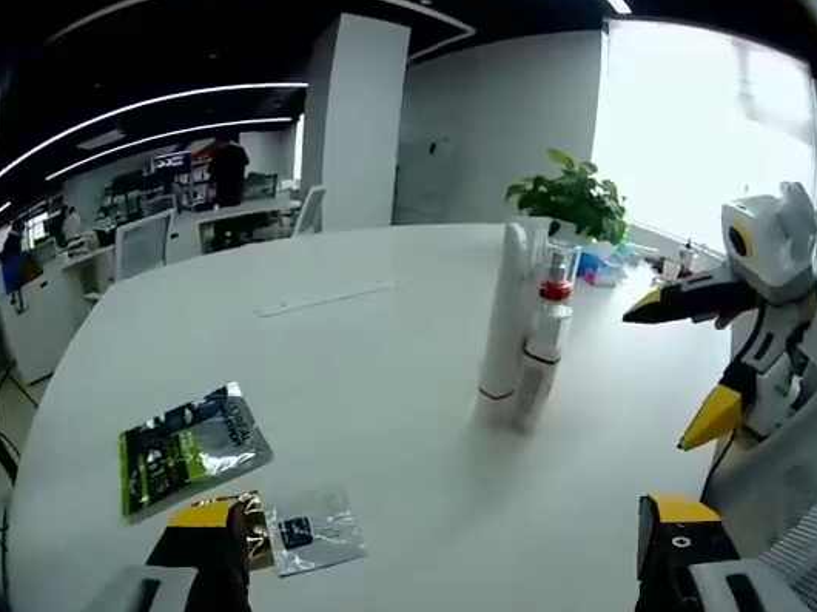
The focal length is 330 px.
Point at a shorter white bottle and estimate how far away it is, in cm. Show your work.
Pixel: (549, 332)
Opposite edges: (525, 337), (563, 347)
Apparent span = √((563 − 525)² + (347 − 337)²) = 39 px
Actual span ≈ 3.2 cm
Depth = focal length × actual span ÷ apparent span = 330 × 3.2 ÷ 39 = 27.1 cm
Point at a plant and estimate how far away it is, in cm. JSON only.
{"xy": [577, 199], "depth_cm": 83.2}
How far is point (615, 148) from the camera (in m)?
1.856
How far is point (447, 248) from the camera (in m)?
0.904
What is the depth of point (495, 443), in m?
0.287
